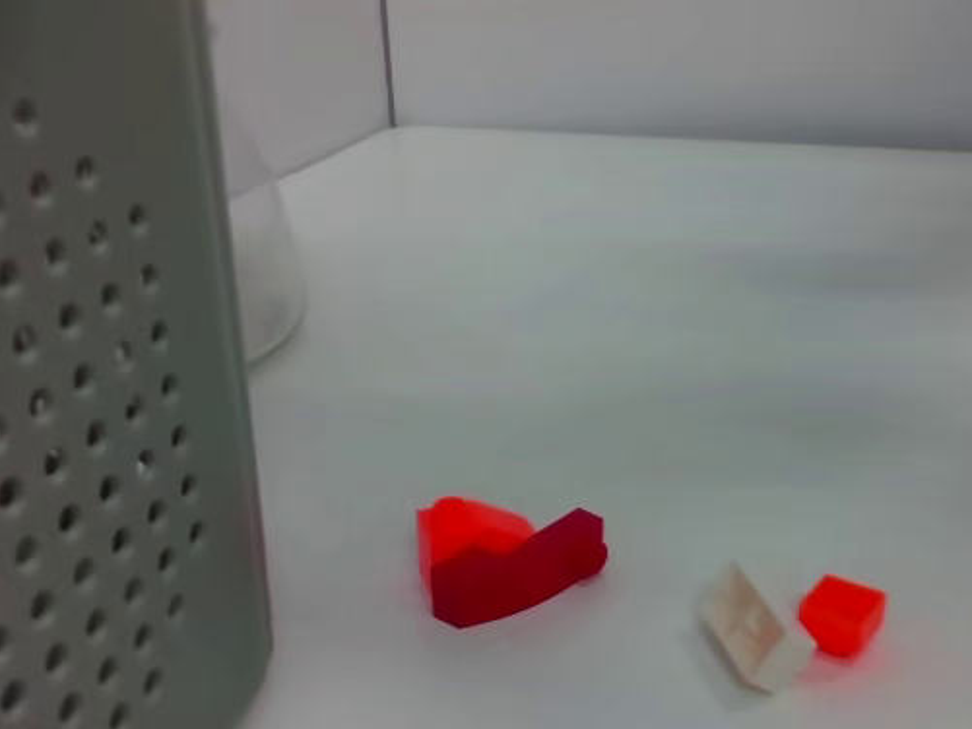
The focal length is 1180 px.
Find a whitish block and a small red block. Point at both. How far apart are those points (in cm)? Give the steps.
Whitish block: at (769, 654), depth ≈ 26.9 cm
Small red block: at (842, 611), depth ≈ 27.9 cm
Gap in the image plane ≈ 2.1 cm
Depth gap = 27.9 − 26.9 = 1.0 cm
Distance = √(gap in the image plane² + depth gap²) = √(2.1² + 1.0²) = 2.3 cm
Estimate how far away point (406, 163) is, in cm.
71.1
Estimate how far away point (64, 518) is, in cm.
19.0
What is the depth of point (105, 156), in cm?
18.6
